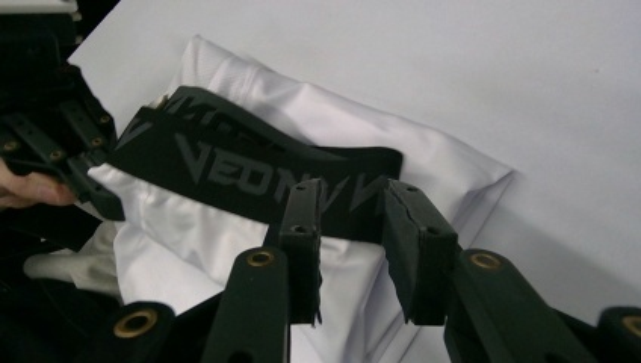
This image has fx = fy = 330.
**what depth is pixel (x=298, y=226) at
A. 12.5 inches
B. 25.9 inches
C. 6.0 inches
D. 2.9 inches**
D.

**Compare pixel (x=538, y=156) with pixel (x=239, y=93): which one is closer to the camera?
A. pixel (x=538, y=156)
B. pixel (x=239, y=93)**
A.

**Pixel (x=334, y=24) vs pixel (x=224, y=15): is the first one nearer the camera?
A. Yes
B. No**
A.

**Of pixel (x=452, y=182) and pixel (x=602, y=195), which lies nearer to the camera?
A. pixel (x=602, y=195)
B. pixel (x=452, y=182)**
A.

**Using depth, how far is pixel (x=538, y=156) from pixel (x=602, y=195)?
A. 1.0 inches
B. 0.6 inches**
A.

